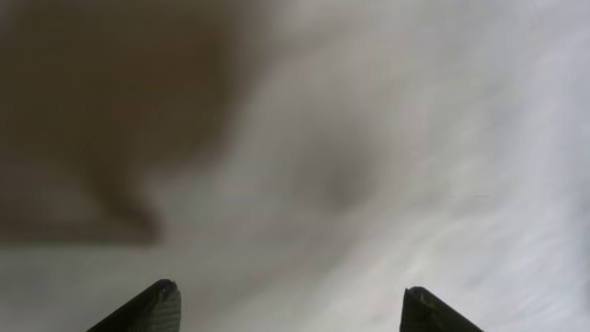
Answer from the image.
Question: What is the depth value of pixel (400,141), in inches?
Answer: 5.3in

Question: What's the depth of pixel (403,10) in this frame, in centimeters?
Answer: 11.6cm

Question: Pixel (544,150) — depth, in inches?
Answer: 5.7in

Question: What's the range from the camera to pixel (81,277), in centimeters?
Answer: 13.4cm

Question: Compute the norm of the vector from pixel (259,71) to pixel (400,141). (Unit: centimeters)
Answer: 5.5cm

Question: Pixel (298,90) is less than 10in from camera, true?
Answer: yes

